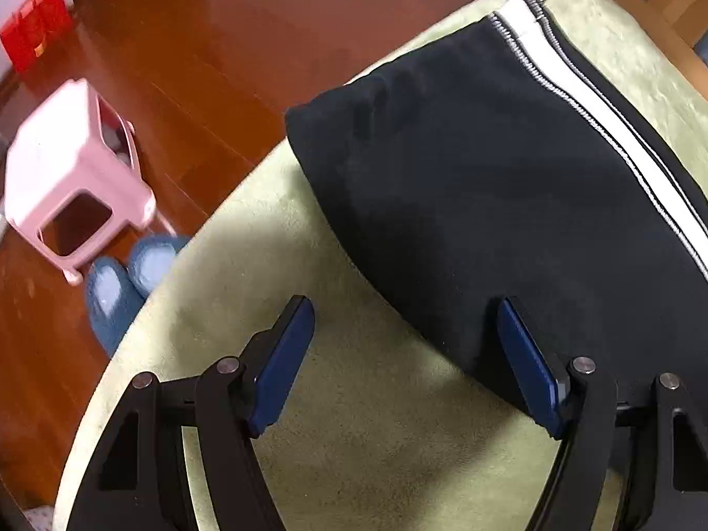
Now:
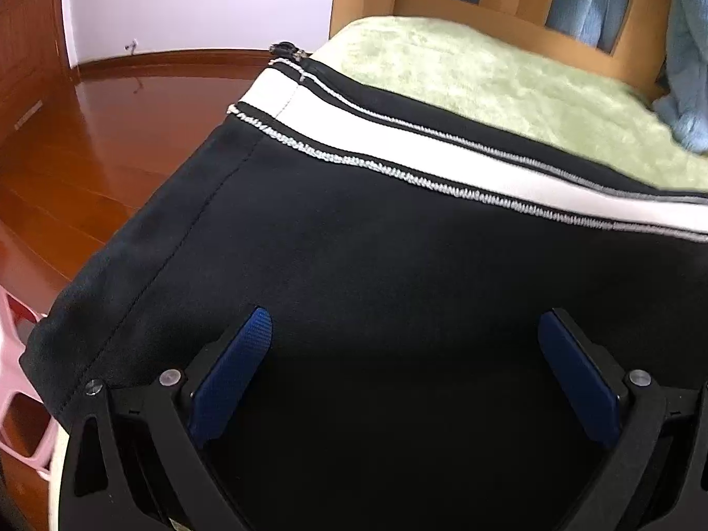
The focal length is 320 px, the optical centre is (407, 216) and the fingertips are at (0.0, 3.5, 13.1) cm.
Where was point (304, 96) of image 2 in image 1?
[537, 30]
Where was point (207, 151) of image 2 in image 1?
[470, 35]
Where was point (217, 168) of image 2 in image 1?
[476, 51]
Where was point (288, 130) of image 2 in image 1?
[525, 51]
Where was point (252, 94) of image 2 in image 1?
[505, 11]
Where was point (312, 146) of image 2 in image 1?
[537, 69]
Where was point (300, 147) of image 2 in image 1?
[529, 66]
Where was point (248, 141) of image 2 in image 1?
[498, 44]
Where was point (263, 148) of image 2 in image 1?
[504, 54]
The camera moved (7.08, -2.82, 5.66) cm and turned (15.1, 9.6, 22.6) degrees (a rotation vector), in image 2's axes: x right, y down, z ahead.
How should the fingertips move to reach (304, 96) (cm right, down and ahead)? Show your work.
In image 1: (537, 30)
Lens distortion: too large to triangulate
Estimated depth ≈ 17.3 cm
Right of the camera ≈ -6.1 cm
Down from the camera ≈ -7.1 cm
From the fingertips = (right, down, depth) - fingertips = (-6.1, -7.1, 17.3) - (0.0, 3.5, 13.1) = (-6.1, -10.6, 4.2) cm
Between the fingers? no
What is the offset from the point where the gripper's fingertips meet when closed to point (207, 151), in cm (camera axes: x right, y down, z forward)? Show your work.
In image 1: (470, 35)
Lens distortion: too large to triangulate
Estimated depth ≈ 13.9 cm
Right of the camera ≈ -10.3 cm
Down from the camera ≈ -3.4 cm
From the fingertips = (right, down, depth) - fingertips = (-10.3, -3.4, 13.9) - (0.0, 3.5, 13.1) = (-10.3, -6.9, 0.8) cm
Between the fingers? no
